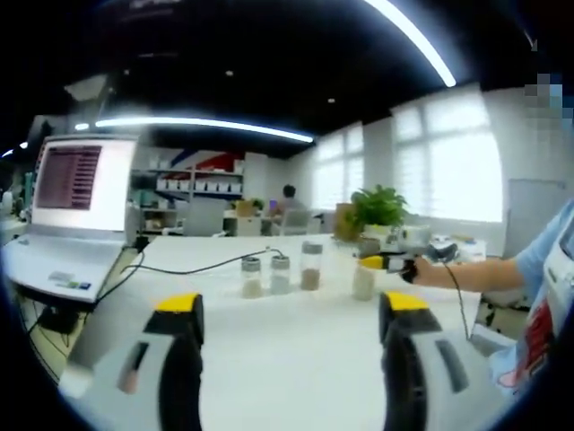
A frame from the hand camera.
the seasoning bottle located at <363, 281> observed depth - 39.2 centimeters
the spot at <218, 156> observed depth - 491.9 centimeters
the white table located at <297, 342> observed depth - 24.9 centimeters
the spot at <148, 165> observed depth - 390.3 centimeters
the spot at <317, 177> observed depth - 443.1 centimeters
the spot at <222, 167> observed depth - 495.9 centimeters
